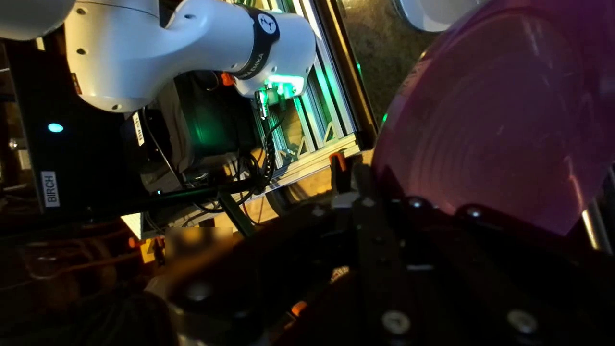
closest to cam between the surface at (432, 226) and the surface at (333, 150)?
The surface at (432, 226)
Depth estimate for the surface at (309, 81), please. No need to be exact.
714 mm
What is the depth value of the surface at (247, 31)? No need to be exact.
570 mm
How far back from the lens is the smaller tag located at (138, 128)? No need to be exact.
767 mm
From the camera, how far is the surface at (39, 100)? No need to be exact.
726 mm
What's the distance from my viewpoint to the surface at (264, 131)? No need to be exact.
765 mm
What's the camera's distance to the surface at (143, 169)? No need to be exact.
773 mm
